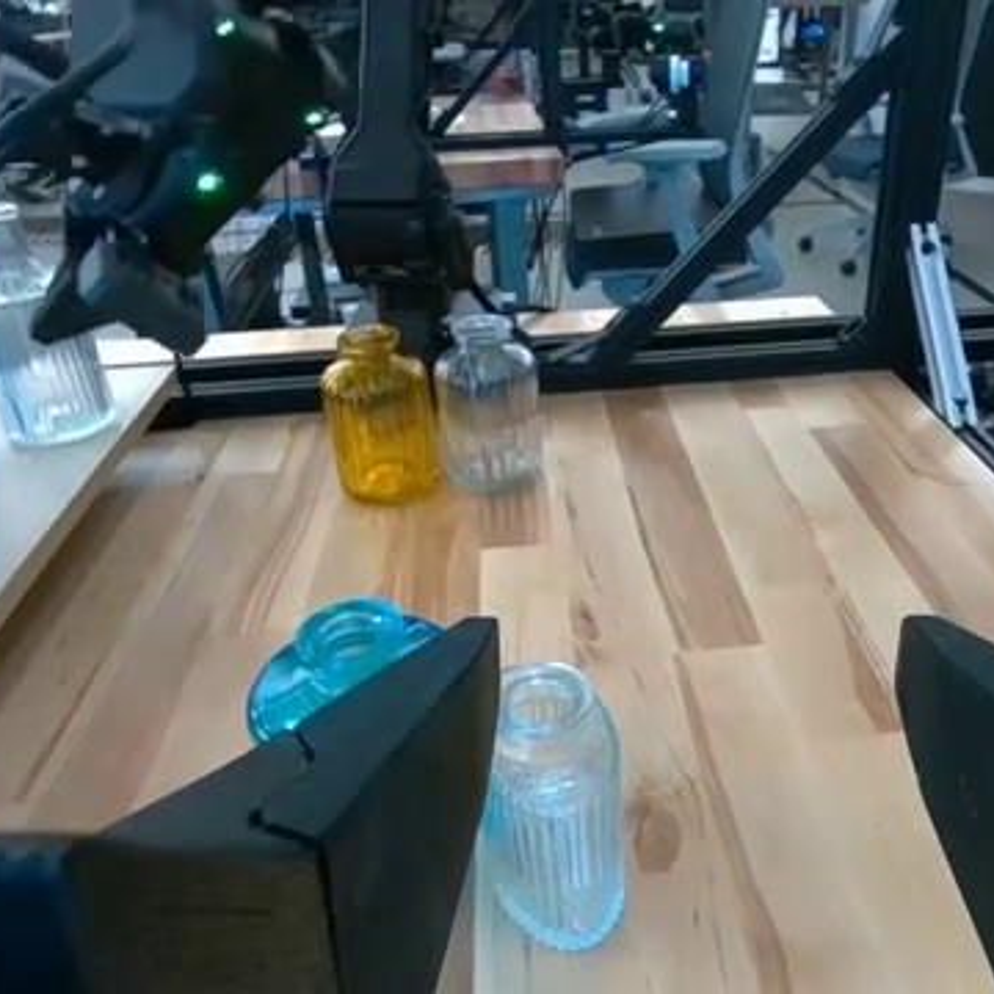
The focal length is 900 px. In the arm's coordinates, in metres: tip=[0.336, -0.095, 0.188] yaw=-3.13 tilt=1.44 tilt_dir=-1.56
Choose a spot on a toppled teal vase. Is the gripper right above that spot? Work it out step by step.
Toppled teal vase: pixel (357, 636)
Where the gripper would land: below the image
Error right in the image ≈ -0.100 m
Error up in the image ≈ 0.145 m
Image right, in the arm's axes = (cos(yaw), sin(yaw)) = (cos(-3.13), sin(-3.13)) = (-1.000, -0.012)
Image up, in the arm's axes = (-sin(yaw), cos(yaw)) = (0.012, -1.000)
Move = error right * image right + error up * image up = -0.100 * (-1.000, -0.012) + 0.145 * (0.012, -1.000) = (0.102, -0.144) m
Target = tip + move = (0.336, -0.095) + (0.102, -0.144) = (0.438, -0.239) m
Distance to move = sqrt(0.102^2 + (-0.144)^2) = 0.176 m
Lined up (within 0.02 m)? 0.176 >= 0.02, so no
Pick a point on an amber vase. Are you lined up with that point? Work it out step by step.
Amber vase: pixel (376, 382)
Where the gripper would land: below the image
Error right in the image ≈ -0.159 m
Error up in the image ≈ 0.400 m
Image right, in the arm's axes = (cos(yaw), sin(yaw)) = (cos(-3.13), sin(-3.13)) = (-1.000, -0.012)
Image up, in the arm's axes = (-sin(yaw), cos(yaw)) = (0.012, -1.000)
Move = error right * image right + error up * image up = -0.159 * (-1.000, -0.012) + 0.400 * (0.012, -1.000) = (0.164, -0.398) m
Target = tip + move = (0.336, -0.095) + (0.164, -0.398) = (0.500, -0.493) m
Distance to move = sqrt(0.164^2 + (-0.398)^2) = 0.430 m
Lined up (within 0.02 m)? 0.430 >= 0.02, so no
